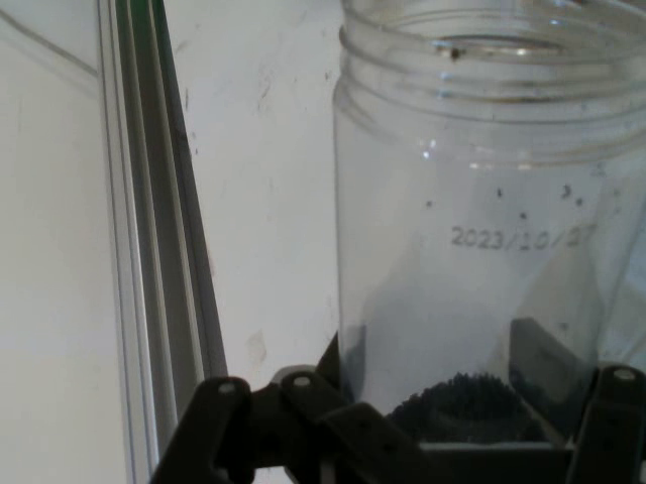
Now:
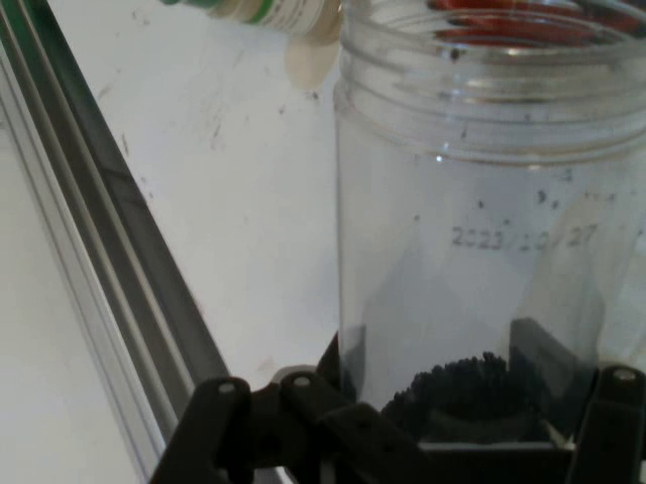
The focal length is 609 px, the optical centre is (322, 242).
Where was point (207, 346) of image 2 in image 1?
hidden
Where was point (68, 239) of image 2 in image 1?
[123, 190]
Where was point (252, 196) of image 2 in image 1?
[282, 162]
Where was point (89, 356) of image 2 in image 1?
[113, 307]
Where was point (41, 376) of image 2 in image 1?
[63, 315]
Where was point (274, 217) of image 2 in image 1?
[296, 187]
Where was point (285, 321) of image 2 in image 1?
[283, 298]
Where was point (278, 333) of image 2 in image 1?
[274, 310]
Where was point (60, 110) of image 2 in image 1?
[151, 70]
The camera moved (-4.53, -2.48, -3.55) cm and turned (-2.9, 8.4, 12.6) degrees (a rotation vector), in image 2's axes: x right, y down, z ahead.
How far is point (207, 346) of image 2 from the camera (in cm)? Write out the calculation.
In image 1: hidden, so can't triangulate
Estimated depth: about 61.3 cm
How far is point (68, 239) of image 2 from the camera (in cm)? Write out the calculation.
In image 1: (123, 190)
Lens distortion: small
Without the rotation = (123, 190) rotated by (2.9, -8.4, -12.6) degrees = (7, 213)
Disparity in x = 7 - 68 = -61 px
Pixels from centre = 7 - 322 = -315 px
Depth = (focal length * move right - pixels from centre * move ahead) / disparity = (609 * (-4.53) - (-315) * (-3.55)) / (-61) = (-2758.77 - 1118.25) / (-61) = -3877.02 / (-61) = 63.6 cm
